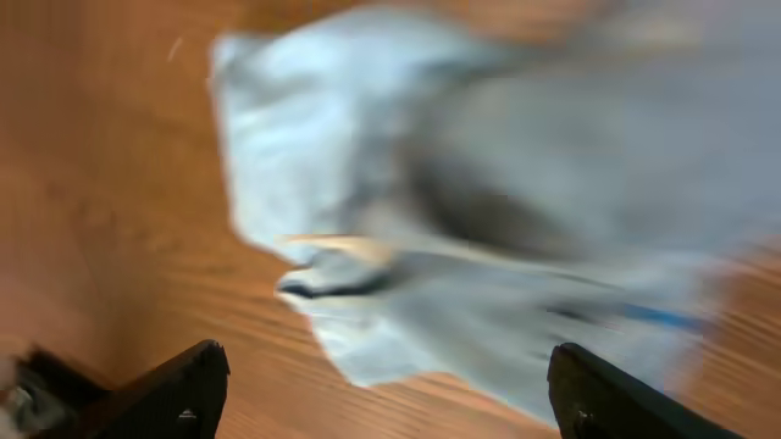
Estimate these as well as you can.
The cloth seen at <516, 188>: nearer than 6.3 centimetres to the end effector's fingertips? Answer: no
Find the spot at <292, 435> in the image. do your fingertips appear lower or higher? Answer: higher
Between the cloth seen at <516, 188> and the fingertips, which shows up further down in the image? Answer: the fingertips
